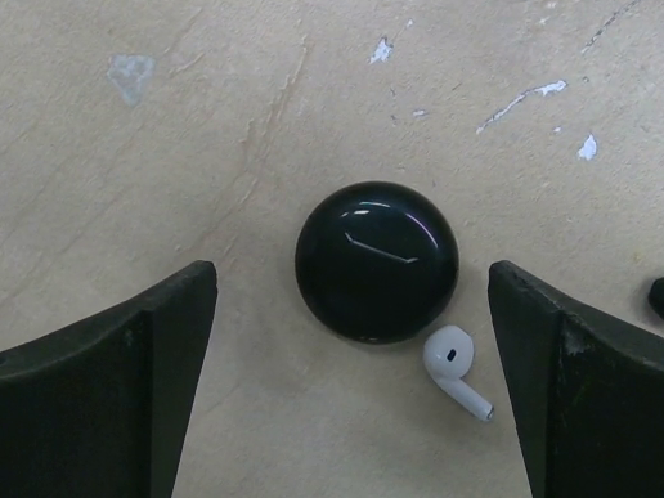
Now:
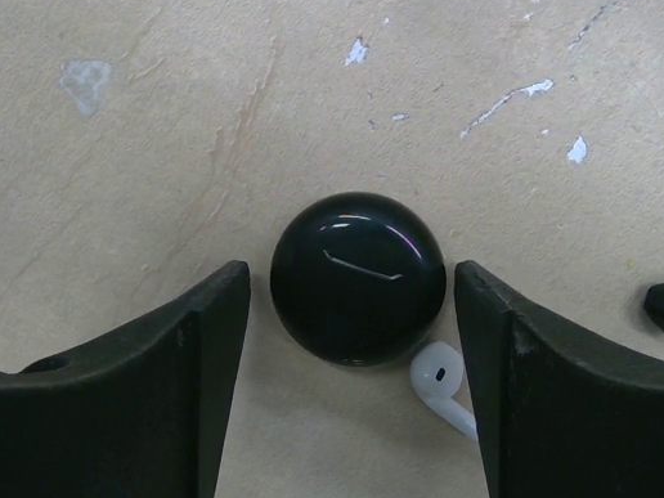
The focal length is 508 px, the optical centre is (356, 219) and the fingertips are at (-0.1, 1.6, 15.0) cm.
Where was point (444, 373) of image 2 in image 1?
[455, 354]
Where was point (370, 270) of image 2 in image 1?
[388, 253]
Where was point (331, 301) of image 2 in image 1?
[351, 282]
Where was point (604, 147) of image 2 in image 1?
[613, 145]
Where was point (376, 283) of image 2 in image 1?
[393, 266]
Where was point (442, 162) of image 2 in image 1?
[458, 156]
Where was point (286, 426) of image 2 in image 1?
[304, 401]
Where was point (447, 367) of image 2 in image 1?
[457, 348]
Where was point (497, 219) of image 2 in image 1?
[509, 211]
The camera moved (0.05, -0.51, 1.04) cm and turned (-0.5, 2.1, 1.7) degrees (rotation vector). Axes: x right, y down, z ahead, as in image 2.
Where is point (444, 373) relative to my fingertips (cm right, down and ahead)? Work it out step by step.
Same point in image 1: (455, 354)
Lens distortion: small
Corrected for the turn = (455, 354) rotated by (0.5, -2.1, -1.7) degrees = (439, 346)
Parallax in y = 346 - 373 = -27 px
Pixels from centre = 346 - 219 = 127 px
Depth = (focal length * move down - pixels from centre * move ahead) / parallax = (508 * (-0.51) - 127 * 1.04) / (-27) = (-259.08 - 132.08) / (-27) = -391.16 / (-27) = 14.5 cm
Right of the camera = (x - centre x) * depth / focal length = (444 - 356) * 14.5 / 508 = 2.5 cm
Down from the camera = (y - centre y) * depth / focal length = (373 - 219) * 14.5 / 508 = 4.4 cm
Offset = (right, down, depth) - fingertips = (2.5, 4.4, 14.5) - (-0.1, 1.6, 15.0) = (2.6, 2.8, -0.5) cm
If I closed now, would that point be between the fingertips? maybe
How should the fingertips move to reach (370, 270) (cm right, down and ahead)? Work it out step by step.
Same point in image 1: (388, 253)
Lens distortion: small
Corrected for the turn = (388, 253) rotated by (0.5, -2.1, -1.7) degrees = (370, 248)
Parallax in y = 248 - 270 = -22 px
Pixels from centre = 248 - 219 = 29 px
Depth = (focal length * move down - pixels from centre * move ahead) / parallax = (508 * (-0.51) - 29 * 1.04) / (-22) = (-259.08 - 30.16) / (-22) = -289.24 / (-22) = 13.1 cm
Right of the camera = (x - centre x) * depth / focal length = (370 - 356) * 13.1 / 508 = 0.4 cm
Down from the camera = (y - centre y) * depth / focal length = (270 - 219) * 13.1 / 508 = 1.3 cm
Offset = (right, down, depth) - fingertips = (0.4, 1.3, 13.1) - (-0.1, 1.6, 15.0) = (0.5, -0.3, -1.9) cm
If I closed now, would that point be between the fingertips? maybe
